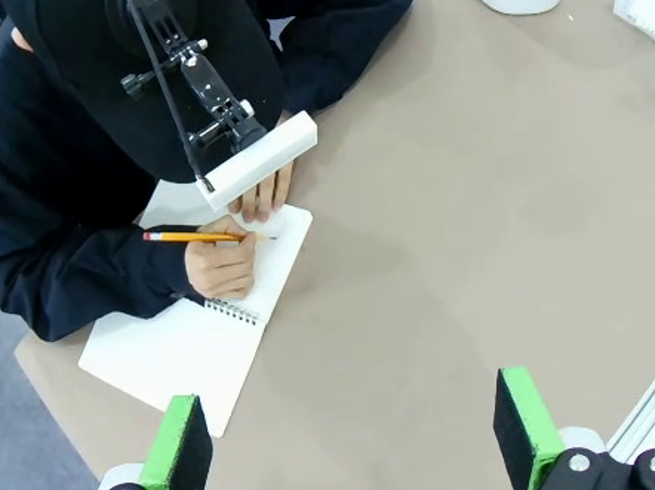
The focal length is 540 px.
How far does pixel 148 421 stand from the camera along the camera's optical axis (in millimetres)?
583

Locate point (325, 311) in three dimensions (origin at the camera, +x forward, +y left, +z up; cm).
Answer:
(59.1, 0.2, -7.4)

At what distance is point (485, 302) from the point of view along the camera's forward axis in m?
0.567

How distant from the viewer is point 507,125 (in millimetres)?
624

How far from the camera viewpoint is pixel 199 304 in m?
0.611

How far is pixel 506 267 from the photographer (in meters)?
0.575

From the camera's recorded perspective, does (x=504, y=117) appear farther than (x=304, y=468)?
Yes

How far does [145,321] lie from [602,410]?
21.07 inches

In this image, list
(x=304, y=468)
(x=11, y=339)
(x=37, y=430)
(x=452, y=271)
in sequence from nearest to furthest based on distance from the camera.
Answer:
(x=304, y=468), (x=452, y=271), (x=37, y=430), (x=11, y=339)

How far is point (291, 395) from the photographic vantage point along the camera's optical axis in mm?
569

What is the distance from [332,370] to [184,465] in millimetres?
472

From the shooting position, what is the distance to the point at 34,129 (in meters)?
0.538

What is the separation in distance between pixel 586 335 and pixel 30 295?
25.37 inches

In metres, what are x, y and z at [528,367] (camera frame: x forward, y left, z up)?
(0.540, -0.216, -0.132)

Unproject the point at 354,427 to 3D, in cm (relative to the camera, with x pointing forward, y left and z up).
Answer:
(54.9, -3.0, -19.4)

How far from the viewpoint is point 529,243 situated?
0.578m

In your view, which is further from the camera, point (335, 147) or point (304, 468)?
point (335, 147)

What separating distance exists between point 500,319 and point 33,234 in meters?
0.552

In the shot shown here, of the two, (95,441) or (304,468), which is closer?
(304,468)

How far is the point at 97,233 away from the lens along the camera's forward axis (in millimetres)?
595

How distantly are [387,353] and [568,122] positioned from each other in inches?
14.15

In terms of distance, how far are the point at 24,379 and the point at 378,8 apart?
1623mm

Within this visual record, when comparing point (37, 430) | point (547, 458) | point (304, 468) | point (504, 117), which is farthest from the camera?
point (37, 430)
